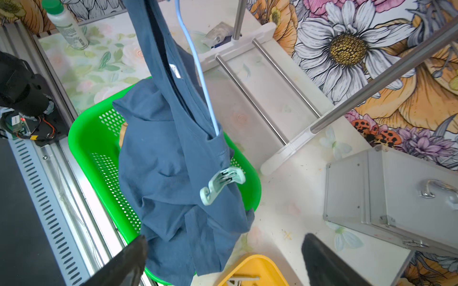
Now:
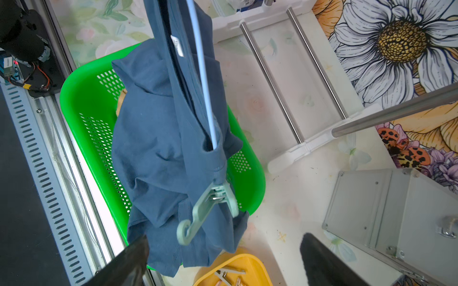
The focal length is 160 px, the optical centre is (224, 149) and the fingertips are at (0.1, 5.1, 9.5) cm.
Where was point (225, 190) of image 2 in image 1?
[231, 171]
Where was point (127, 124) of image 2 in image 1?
[131, 150]
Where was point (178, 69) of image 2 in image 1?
[175, 89]
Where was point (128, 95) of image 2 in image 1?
[129, 126]
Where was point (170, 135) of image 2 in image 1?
[170, 152]
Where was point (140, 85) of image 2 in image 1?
[139, 116]
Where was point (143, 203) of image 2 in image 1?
[151, 219]
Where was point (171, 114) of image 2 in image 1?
[169, 135]
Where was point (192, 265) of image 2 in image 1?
[205, 272]
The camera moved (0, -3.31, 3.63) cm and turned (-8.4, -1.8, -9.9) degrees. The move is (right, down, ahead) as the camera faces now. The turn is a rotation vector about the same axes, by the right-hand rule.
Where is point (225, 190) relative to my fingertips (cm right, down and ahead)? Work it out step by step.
Same point in image 1: (231, 171)
Lens distortion: small
Corrected for the turn = (231, 171) rotated by (8.4, 1.8, 9.9) degrees = (234, 149)
Parallax in y = 149 - 190 = -41 px
Pixels from centre = 149 - 149 = 0 px
Depth = (focal length · move down - pixels from centre · move ahead) / parallax = (160 · (-3.31) - 0 · 3.63) / (-41) = (-529.6 - 0) / (-41) = -529.6 / (-41) = 12.9 cm
Right of the camera ≈ 0.0 cm
Down from the camera ≈ 3.1 cm
From the fingertips = (right, down, depth) - fingertips = (0.0, 3.1, 12.9) - (0.1, 5.1, 9.5) = (-0.1, -2.0, 3.4) cm
Between the fingers? no
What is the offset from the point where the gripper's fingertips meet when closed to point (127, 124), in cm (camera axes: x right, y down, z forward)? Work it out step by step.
Same point in image 1: (131, 150)
Lens distortion: small, but non-square pixels can throw off triangulation
Depth ≈ 26.5 cm
Right of the camera ≈ -16.0 cm
Down from the camera ≈ -3.9 cm
From the fingertips = (right, down, depth) - fingertips = (-16.0, -3.9, 26.5) - (0.1, 5.1, 9.5) = (-16.1, -9.0, 17.0) cm
Between the fingers? no
